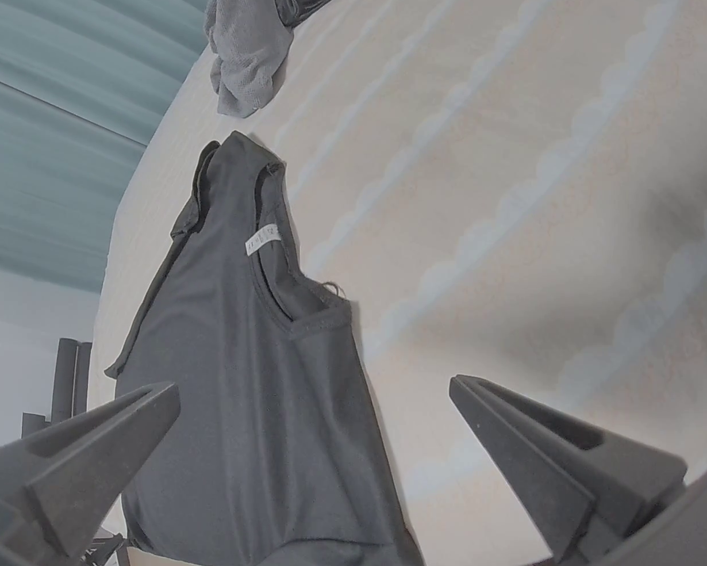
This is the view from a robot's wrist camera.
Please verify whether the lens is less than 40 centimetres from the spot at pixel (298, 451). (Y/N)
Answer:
Y
